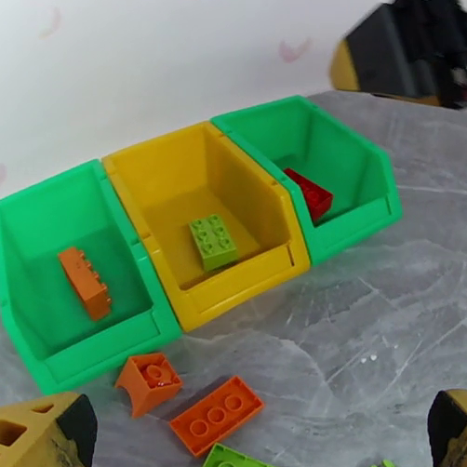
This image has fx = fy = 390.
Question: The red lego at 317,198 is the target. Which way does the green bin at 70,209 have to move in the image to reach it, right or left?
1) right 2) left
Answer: 1)

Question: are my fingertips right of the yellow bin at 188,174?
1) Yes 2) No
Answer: 1)

